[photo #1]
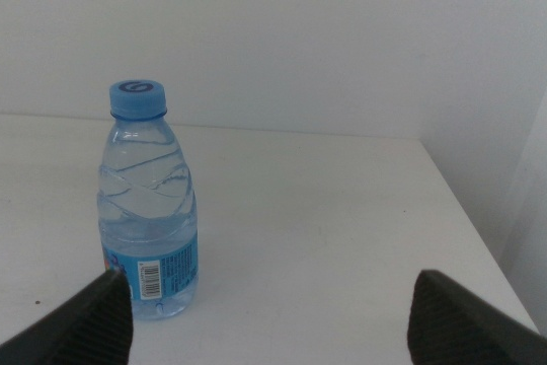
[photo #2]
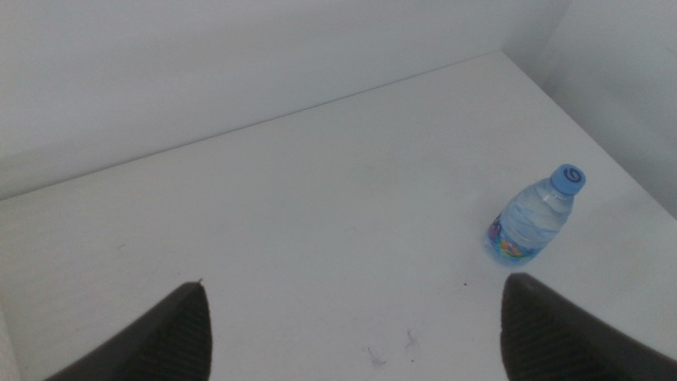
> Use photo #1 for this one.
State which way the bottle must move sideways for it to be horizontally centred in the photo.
right
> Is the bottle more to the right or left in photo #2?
right
